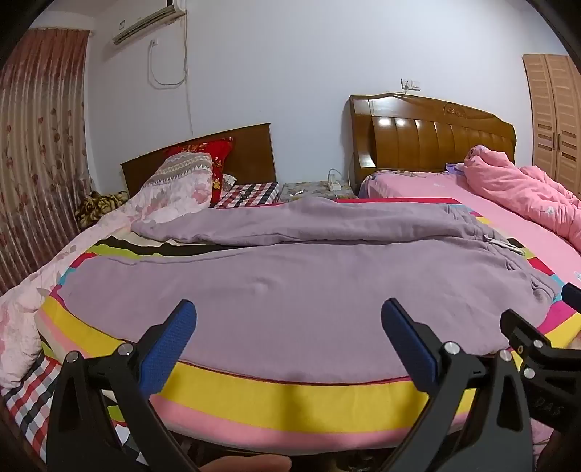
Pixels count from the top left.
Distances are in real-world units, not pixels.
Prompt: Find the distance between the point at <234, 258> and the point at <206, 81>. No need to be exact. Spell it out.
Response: One thousand seven hundred thirty-one millimetres

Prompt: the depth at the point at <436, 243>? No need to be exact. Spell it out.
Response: Three hundred fifty-seven millimetres

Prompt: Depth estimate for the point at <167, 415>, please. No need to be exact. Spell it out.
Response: One hundred thirty-eight millimetres

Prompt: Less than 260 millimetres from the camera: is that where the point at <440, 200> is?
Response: No

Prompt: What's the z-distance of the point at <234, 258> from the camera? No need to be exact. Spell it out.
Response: Three hundred ninety-seven millimetres

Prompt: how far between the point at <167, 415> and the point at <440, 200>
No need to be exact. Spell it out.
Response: Eight hundred six millimetres

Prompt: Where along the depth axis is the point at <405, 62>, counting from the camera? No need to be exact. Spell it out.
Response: One thousand two hundred seven millimetres

